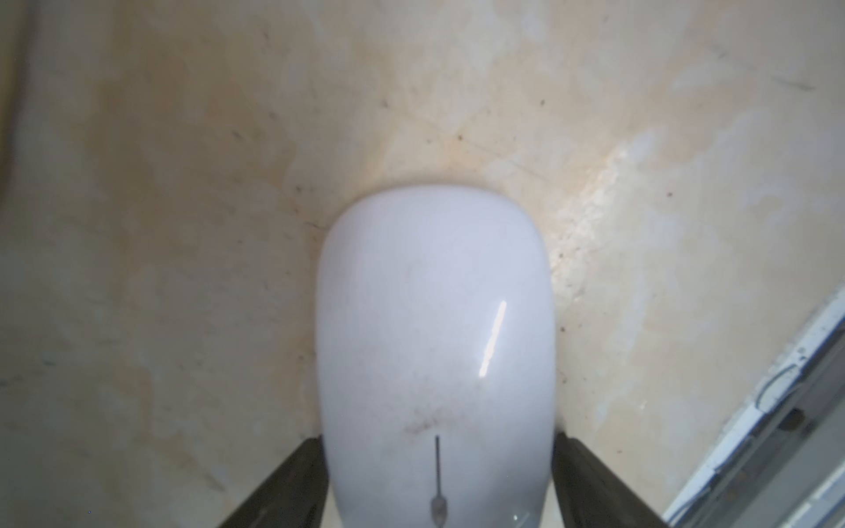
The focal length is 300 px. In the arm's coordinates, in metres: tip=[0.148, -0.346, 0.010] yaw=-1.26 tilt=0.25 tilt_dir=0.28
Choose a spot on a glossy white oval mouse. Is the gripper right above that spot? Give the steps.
Glossy white oval mouse: pixel (444, 402)
Going straight down, the gripper lands at: (430, 443)
Error right in the picture ≈ 0.003 m
Error up in the picture ≈ 0.027 m
Picture right, in the arm's axes = (cos(yaw), sin(yaw)) = (cos(-1.26), sin(-1.26)) = (0.306, -0.952)
Picture up, in the arm's axes = (-sin(yaw), cos(yaw)) = (0.952, 0.306)
Move = error right × picture right + error up × picture up = 0.003 × (0.306, -0.952) + 0.027 × (0.952, 0.306) = (0.027, 0.005) m
New position = tip + move = (0.148, -0.346) + (0.027, 0.005) = (0.175, -0.341) m
Distance to move = √(0.027² + 0.005²) = 0.027 m
Lined up (within 0.02 m)? 0.027 ≥ 0.02, so no
